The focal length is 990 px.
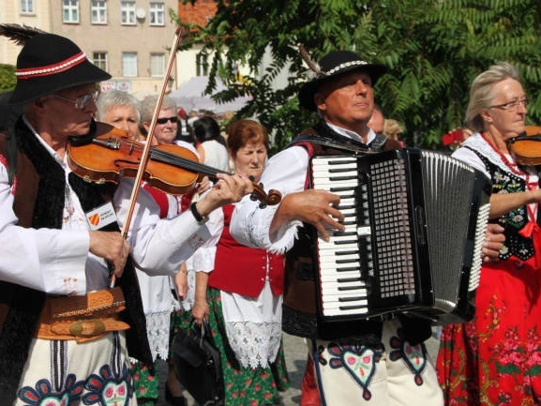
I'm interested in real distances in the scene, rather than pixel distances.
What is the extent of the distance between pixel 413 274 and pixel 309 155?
2.30 ft

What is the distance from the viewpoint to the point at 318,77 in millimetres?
4588

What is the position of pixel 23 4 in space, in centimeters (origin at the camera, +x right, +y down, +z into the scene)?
(-1342, -1082, 5379)

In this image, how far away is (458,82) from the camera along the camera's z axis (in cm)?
818

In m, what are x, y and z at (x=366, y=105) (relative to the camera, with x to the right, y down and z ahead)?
(0.44, -0.45, 4.55)

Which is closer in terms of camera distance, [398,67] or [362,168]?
[362,168]

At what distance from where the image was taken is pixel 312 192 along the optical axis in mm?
3984

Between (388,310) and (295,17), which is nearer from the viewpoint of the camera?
(388,310)

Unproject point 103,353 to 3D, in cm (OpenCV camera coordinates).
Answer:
(-62, 56, 369)

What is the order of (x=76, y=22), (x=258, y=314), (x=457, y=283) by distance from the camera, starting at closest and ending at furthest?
(x=457, y=283) < (x=258, y=314) < (x=76, y=22)

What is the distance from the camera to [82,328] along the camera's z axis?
357cm

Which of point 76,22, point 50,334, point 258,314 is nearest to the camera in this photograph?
point 50,334

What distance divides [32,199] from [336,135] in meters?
1.49

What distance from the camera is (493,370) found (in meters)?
5.48

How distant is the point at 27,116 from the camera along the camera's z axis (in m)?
3.74

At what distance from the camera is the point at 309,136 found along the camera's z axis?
14.5 ft

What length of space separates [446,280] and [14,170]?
1.85m

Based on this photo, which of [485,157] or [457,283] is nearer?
[457,283]

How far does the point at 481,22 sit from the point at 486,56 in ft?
1.42

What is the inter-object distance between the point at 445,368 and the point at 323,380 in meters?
1.62

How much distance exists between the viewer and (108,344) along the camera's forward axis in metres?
3.71

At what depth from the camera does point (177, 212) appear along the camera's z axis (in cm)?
630

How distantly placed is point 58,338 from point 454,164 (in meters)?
1.89
